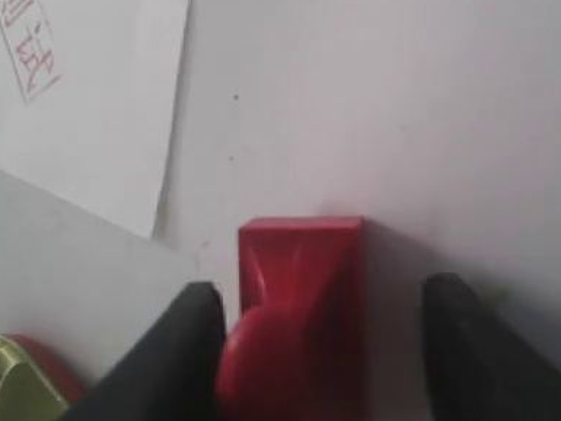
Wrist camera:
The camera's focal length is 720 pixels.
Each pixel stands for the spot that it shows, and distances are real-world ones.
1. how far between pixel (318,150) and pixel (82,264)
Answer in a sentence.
The actual distance between pixel (318,150) and pixel (82,264) is close to 7.8 centimeters.
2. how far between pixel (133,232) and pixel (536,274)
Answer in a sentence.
The actual distance between pixel (133,232) and pixel (536,274) is close to 9.6 centimeters.
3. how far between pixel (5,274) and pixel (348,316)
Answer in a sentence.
The actual distance between pixel (5,274) and pixel (348,316) is close to 13.0 centimeters.
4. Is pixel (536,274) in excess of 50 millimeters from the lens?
yep
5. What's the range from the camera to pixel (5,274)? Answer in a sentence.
The camera is separated from pixel (5,274) by 20.6 centimeters.
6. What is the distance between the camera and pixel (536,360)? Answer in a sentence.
The distance between the lens and pixel (536,360) is 8.7 centimeters.
